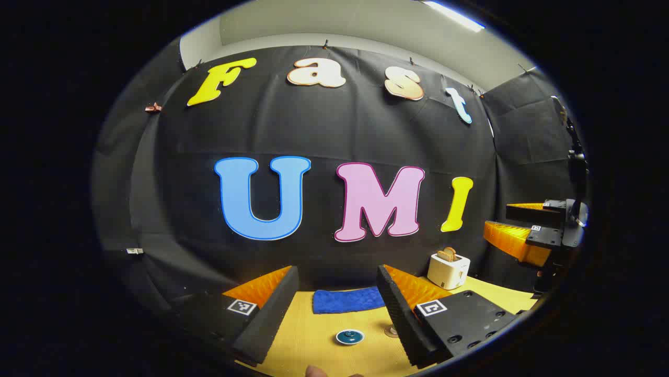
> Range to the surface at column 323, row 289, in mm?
610
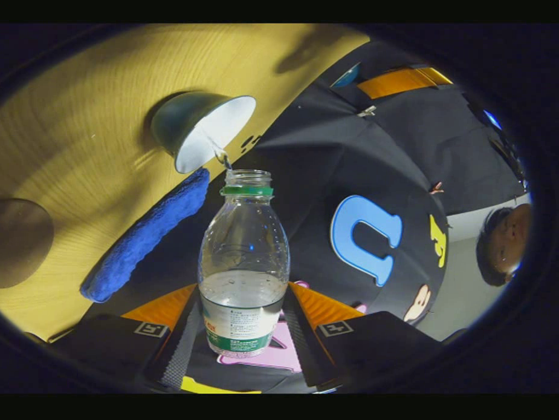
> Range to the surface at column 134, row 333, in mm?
51
